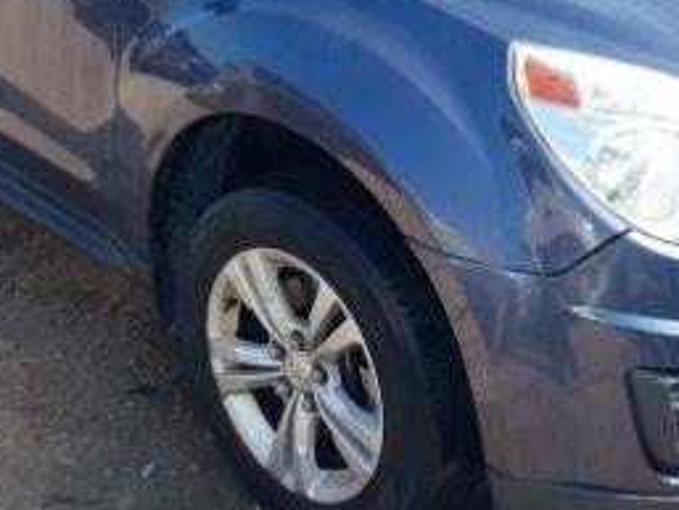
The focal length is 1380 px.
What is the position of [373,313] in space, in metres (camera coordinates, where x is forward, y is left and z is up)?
(2.51, -0.06, -0.10)

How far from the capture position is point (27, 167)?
352 centimetres

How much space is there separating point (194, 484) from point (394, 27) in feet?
4.04

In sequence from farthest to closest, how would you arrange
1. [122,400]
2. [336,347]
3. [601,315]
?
[122,400]
[336,347]
[601,315]

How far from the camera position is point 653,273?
7.31 ft

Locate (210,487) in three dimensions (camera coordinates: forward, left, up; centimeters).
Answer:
(314, 29, -51)

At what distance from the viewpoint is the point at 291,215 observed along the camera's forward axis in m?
2.62

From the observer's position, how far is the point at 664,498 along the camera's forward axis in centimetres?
237

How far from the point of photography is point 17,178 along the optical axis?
3.59 meters

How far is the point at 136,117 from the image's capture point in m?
2.98

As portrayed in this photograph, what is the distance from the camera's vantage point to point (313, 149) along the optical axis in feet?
8.93

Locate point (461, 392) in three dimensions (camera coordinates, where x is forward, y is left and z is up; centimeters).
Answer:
(252, -22, -25)

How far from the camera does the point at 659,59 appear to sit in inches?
92.0

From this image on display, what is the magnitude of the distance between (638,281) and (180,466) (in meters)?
1.36

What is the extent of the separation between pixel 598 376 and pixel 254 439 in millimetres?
931

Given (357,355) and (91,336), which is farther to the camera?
(91,336)

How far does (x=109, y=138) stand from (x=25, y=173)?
0.52 metres

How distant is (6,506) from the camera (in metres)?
3.07

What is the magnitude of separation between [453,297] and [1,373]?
5.28 ft

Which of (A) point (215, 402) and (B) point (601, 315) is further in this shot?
(A) point (215, 402)

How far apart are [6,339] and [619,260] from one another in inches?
79.7

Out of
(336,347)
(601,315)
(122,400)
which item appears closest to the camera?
(601,315)
